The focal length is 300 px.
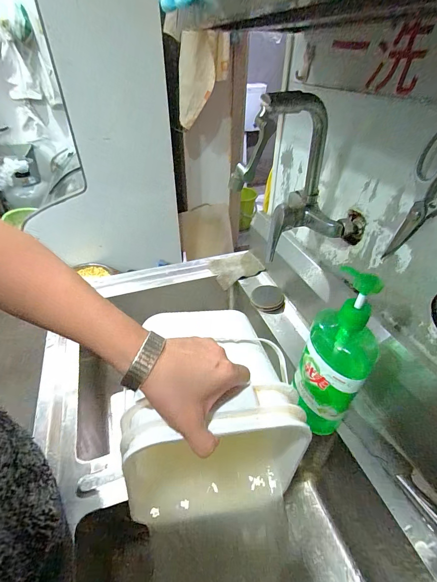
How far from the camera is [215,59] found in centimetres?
116.2

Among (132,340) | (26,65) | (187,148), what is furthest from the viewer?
(26,65)

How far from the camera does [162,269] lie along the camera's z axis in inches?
33.60

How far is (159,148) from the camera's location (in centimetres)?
153.6

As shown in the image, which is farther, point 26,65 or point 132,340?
point 26,65

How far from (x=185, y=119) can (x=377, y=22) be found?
101.7cm

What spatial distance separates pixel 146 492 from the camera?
386 millimetres

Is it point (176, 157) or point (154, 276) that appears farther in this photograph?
point (176, 157)

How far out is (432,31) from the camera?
36.9 cm

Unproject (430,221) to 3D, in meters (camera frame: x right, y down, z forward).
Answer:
(0.292, -0.096, 0.411)

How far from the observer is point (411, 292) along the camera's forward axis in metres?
0.46

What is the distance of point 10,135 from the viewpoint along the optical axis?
2222 mm

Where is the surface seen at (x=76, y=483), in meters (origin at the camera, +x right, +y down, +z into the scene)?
(-0.208, 0.282, 0.434)

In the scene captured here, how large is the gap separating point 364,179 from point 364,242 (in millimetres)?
107

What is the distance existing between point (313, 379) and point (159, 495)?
266mm

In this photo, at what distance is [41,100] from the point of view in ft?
6.92

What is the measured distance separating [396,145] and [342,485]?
0.63m

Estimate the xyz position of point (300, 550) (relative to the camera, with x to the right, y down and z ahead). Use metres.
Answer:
(0.149, 0.475, 0.544)

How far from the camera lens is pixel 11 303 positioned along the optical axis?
0.876ft

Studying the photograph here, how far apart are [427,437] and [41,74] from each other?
2.75 metres

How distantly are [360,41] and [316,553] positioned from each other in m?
0.87

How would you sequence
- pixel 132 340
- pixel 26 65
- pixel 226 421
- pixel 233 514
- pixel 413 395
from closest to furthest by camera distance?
1. pixel 132 340
2. pixel 226 421
3. pixel 233 514
4. pixel 413 395
5. pixel 26 65

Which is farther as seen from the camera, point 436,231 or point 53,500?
point 436,231
